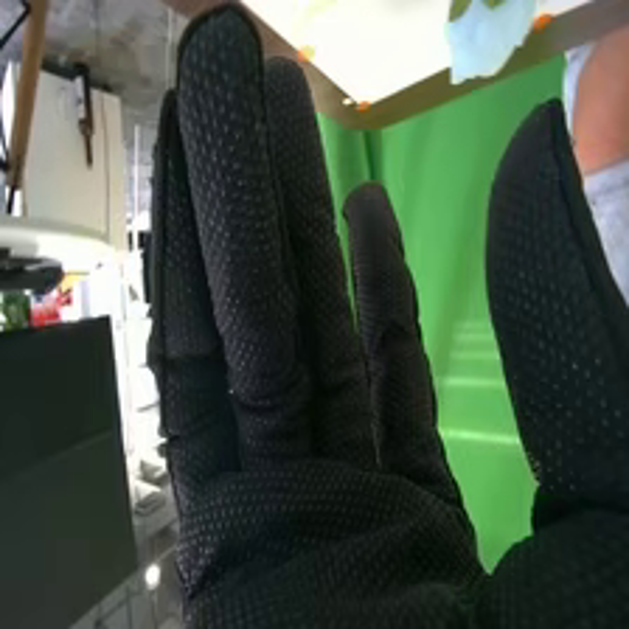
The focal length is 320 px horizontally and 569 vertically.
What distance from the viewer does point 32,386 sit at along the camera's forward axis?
0.62 m

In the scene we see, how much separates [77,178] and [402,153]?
1.73 meters

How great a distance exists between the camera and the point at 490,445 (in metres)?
1.07

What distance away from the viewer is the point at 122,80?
192.5 centimetres

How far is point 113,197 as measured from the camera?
1.95m

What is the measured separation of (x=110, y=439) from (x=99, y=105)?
5.265 ft

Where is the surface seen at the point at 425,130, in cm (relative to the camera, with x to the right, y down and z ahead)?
(39.3, -37.3, 115.4)

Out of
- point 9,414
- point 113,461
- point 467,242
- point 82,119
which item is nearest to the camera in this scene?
point 9,414

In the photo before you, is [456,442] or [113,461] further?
[456,442]

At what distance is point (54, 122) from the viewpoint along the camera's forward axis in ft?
5.41

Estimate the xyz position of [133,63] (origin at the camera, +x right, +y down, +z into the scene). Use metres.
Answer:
(-1.068, -0.812, 1.823)

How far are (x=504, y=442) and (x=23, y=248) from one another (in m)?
1.29

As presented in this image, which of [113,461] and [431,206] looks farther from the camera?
[431,206]

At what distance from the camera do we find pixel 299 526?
72 mm

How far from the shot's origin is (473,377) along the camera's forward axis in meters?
1.09

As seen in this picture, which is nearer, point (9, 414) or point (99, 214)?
point (9, 414)

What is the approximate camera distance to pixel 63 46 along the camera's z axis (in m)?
1.64

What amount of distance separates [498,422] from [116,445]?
3.720 ft

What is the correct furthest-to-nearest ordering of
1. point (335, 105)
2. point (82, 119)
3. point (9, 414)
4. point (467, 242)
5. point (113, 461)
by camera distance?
point (82, 119) → point (467, 242) → point (113, 461) → point (9, 414) → point (335, 105)

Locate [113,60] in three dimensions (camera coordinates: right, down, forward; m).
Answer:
(-1.154, -0.803, 1.780)

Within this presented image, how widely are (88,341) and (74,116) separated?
57.36 inches

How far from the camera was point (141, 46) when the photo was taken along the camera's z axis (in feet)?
5.71

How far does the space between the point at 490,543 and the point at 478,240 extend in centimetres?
58.9
